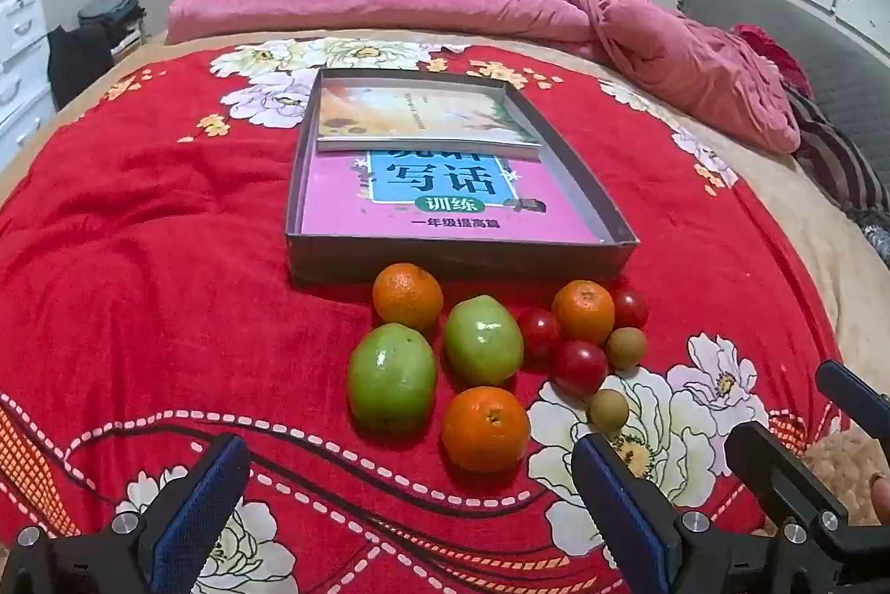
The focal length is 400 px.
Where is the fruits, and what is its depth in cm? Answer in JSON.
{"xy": [482, 340], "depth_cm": 19.7}
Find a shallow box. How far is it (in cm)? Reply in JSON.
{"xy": [462, 259], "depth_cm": 22.8}
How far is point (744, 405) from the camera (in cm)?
20.8
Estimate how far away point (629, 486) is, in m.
0.081
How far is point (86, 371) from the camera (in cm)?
17.3
